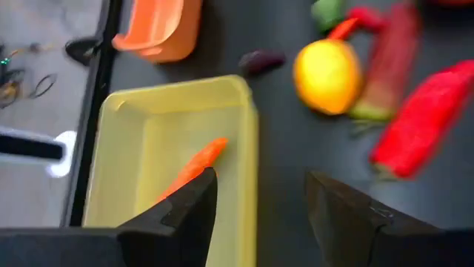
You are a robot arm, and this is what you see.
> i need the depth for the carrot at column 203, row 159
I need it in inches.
11.0 inches
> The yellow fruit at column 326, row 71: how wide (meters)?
0.063 meters
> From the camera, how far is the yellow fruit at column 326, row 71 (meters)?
0.223 meters
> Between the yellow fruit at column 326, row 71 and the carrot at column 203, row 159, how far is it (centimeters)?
16.1 centimeters
